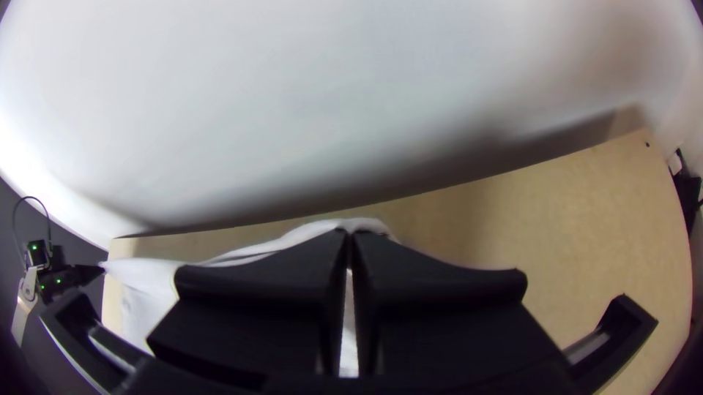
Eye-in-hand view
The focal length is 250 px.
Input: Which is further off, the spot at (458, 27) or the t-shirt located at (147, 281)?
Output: The t-shirt located at (147, 281) is more distant.
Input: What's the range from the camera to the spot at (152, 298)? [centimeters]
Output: 25.3 centimeters or so.
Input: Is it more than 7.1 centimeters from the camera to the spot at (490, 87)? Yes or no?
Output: Yes
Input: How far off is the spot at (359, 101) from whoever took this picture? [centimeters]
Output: 17.2 centimeters.
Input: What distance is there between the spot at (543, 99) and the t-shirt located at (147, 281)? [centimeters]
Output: I'd say 53.6 centimeters.
